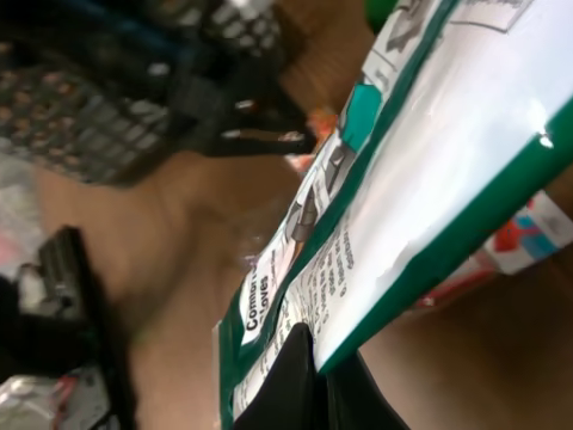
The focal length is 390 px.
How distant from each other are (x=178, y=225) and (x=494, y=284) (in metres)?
0.37

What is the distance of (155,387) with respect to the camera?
416mm

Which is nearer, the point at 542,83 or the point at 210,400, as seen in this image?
the point at 542,83

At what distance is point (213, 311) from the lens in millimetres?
424

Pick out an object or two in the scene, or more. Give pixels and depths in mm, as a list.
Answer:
- packet [473, 131]: 61 mm

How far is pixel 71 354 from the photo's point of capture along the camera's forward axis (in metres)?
0.43

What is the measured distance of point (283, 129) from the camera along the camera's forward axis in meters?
0.26

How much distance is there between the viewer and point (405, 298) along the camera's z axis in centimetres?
6.8

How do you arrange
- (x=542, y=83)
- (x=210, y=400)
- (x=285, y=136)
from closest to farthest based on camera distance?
(x=542, y=83), (x=285, y=136), (x=210, y=400)

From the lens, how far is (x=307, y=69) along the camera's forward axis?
51.9 cm

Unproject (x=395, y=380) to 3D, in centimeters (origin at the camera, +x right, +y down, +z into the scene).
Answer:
(8.9, 13.4, 30.9)

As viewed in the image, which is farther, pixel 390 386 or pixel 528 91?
pixel 390 386

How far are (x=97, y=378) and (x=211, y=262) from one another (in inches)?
6.64

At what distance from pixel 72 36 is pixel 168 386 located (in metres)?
0.33

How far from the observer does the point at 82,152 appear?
0.48m

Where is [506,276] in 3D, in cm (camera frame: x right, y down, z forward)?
(17.9, 5.0, 30.2)

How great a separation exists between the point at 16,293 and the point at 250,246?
232 mm

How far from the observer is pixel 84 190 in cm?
64.3
